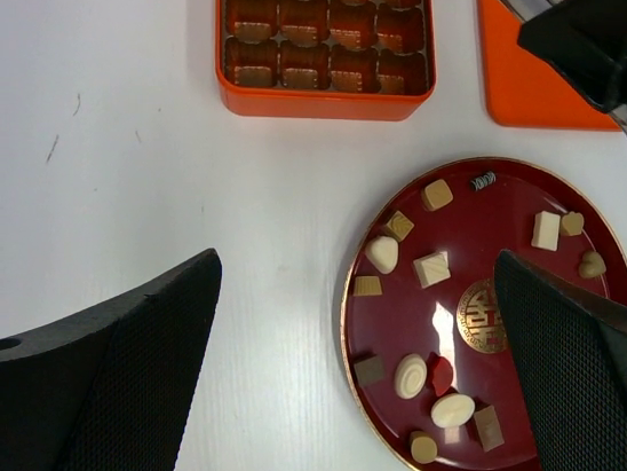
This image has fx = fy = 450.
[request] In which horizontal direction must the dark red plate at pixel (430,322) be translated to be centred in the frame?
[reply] left
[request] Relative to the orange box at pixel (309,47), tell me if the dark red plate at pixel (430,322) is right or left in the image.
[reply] right
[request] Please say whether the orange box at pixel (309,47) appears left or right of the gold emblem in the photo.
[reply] left
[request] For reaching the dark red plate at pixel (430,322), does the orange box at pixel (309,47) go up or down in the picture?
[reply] down
